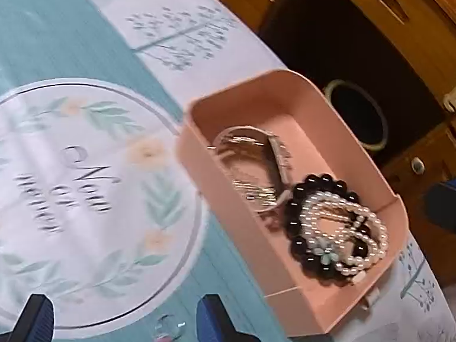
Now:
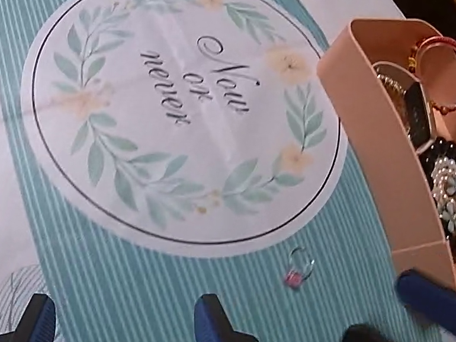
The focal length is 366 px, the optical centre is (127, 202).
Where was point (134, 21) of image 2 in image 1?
[9, 147]
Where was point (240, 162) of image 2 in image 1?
[106, 255]
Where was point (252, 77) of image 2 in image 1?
[111, 176]
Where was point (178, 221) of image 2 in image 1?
[62, 312]
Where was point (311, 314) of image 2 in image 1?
out of view
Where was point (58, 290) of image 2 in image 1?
out of view
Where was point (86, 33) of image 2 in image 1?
out of view
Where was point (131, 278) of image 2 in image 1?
out of view
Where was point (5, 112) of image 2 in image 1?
out of view
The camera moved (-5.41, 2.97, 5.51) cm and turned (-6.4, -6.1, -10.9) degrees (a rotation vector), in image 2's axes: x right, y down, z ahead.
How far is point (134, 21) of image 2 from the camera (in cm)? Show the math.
Match in image 1: (9, 147)
Lens distortion: too large to triangulate
Depth by eye ≈ 21.5 cm
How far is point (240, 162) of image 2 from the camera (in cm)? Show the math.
Match in image 1: (106, 255)
Lens distortion: too large to triangulate
Depth by eye ≈ 19.4 cm
